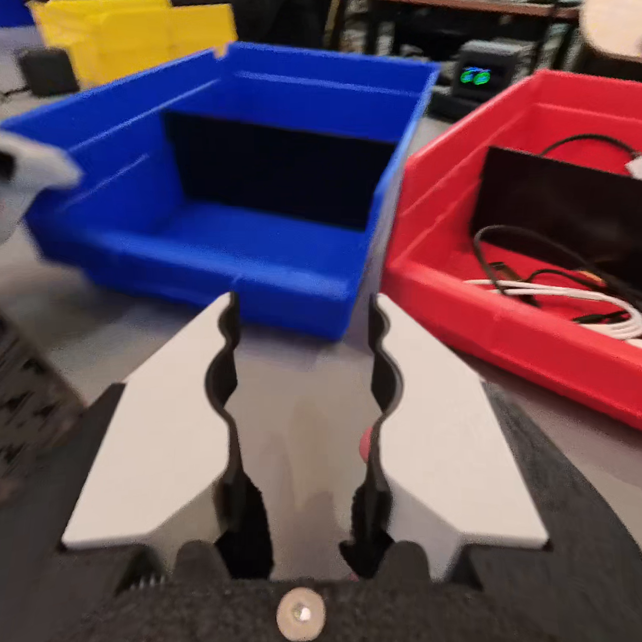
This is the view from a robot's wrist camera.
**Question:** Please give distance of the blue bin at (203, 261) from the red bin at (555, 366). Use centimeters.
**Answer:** 18.5 cm

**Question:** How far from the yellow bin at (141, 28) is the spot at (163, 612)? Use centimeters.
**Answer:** 87.8 cm

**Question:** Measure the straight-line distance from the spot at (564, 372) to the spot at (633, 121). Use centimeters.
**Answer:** 28.8 cm

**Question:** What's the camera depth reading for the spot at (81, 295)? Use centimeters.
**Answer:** 27.1 cm

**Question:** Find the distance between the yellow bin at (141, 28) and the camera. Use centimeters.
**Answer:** 68.9 cm

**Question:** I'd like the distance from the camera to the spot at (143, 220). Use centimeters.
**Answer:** 32.6 cm

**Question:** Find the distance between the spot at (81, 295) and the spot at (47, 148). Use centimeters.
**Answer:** 9.2 cm

